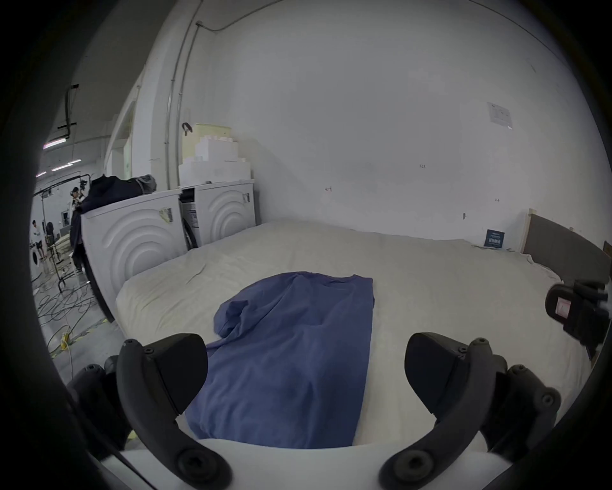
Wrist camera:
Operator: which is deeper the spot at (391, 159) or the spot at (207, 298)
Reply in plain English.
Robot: That's the spot at (391, 159).
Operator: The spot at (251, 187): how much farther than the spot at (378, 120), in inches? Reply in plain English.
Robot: About 15.6 inches.
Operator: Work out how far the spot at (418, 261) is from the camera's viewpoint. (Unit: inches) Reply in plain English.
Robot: It's about 26.8 inches away.
